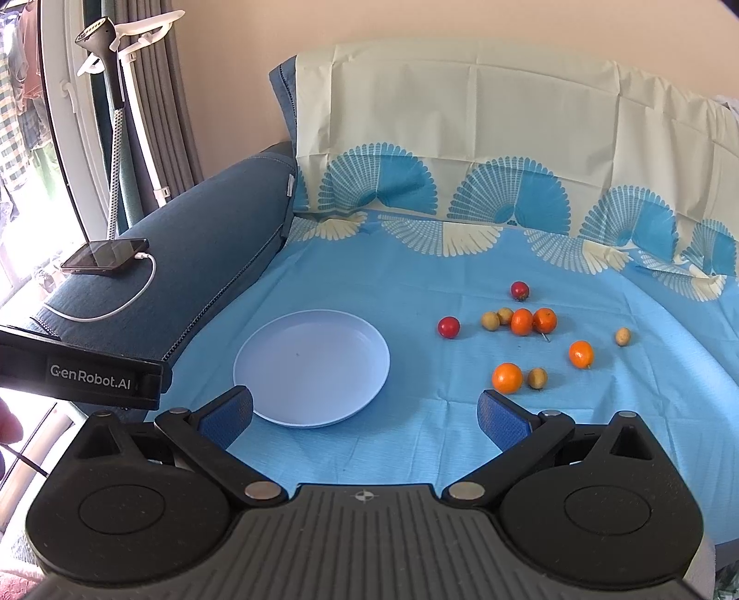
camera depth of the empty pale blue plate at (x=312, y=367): 17.2 inches
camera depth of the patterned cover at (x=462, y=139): 24.3 inches
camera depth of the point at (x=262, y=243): 25.2 inches
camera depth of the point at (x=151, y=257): 14.6 inches
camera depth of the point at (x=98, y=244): 16.1 inches
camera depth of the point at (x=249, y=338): 17.6 inches
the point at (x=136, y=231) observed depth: 17.7 inches
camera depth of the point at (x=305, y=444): 13.9 inches
